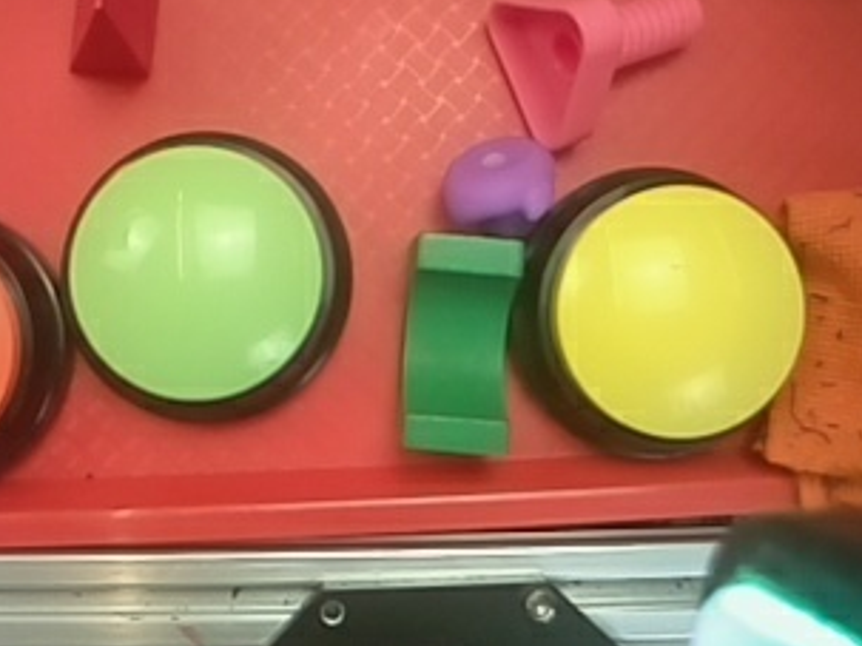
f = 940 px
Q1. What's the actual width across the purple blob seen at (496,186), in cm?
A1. 3.2 cm

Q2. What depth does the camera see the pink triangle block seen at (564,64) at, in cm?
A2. 27.2 cm

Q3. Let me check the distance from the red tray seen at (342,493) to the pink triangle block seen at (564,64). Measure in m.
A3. 0.143 m

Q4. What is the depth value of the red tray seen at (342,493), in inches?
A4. 11.2 in

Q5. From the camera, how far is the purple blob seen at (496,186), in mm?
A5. 269 mm

